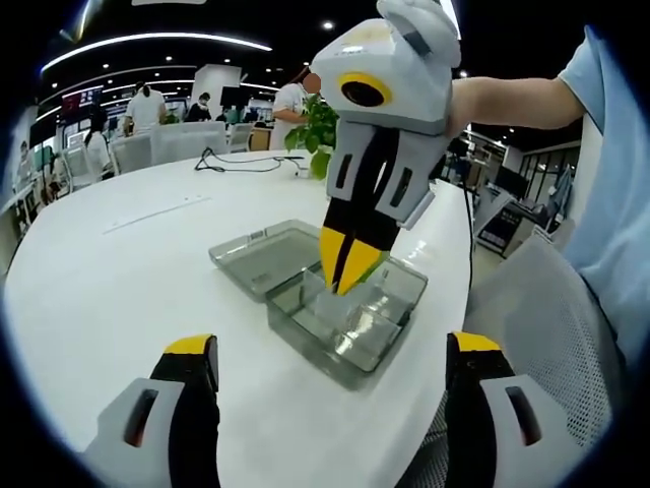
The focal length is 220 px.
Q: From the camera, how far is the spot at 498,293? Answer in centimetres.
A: 25.7
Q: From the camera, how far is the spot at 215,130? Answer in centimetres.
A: 94.3
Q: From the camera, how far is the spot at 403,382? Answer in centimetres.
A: 16.7
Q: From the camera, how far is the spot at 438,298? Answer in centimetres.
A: 28.8
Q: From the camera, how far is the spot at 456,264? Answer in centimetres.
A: 38.7
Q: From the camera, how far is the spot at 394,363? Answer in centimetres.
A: 18.8
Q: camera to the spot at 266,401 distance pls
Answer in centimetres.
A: 13.5
